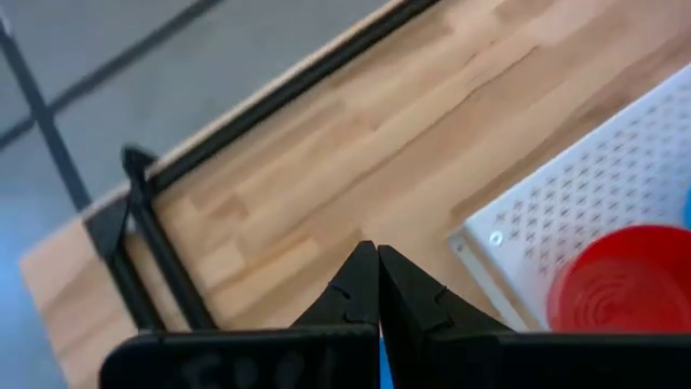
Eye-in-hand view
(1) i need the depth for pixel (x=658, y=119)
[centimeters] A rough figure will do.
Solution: 27 centimeters
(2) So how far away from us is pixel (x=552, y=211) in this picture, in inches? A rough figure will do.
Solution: 10 inches
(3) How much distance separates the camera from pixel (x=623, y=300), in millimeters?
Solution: 225 millimeters
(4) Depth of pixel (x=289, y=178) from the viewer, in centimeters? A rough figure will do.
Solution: 43 centimeters
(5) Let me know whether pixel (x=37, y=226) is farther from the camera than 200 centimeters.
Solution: nope
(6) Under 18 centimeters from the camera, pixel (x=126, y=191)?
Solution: nope
